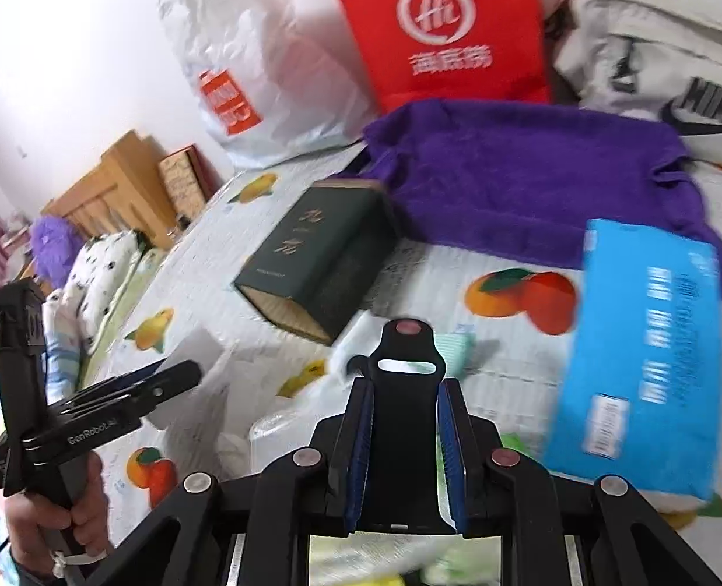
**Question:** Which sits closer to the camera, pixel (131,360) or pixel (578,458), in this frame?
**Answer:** Looks like pixel (578,458).

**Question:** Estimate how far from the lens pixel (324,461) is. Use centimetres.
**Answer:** The depth is 7.6 cm.

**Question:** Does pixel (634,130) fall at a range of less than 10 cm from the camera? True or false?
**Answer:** false

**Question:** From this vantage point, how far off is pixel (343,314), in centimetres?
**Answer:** The depth is 26.2 cm.

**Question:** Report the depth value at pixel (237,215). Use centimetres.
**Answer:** About 46.1 cm.

